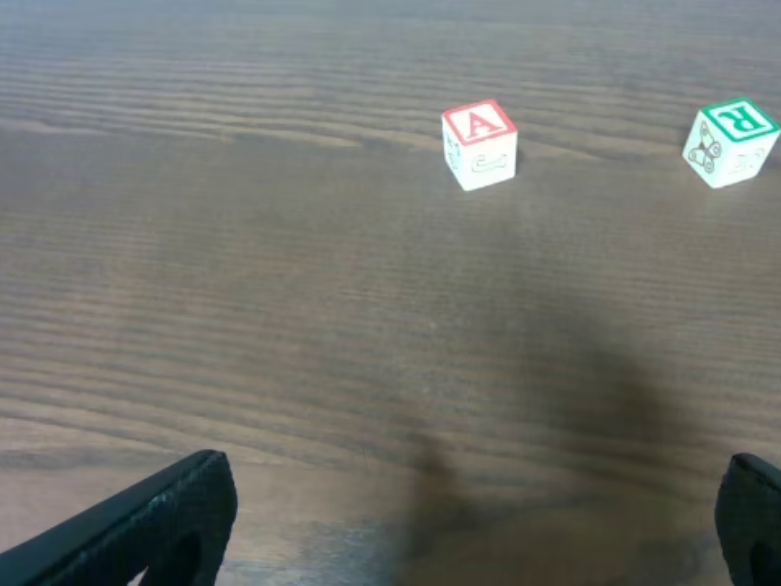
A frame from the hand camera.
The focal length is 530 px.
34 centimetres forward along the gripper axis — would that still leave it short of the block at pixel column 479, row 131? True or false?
false

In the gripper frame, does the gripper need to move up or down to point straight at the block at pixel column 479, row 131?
up

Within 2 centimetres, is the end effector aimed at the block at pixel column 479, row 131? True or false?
false

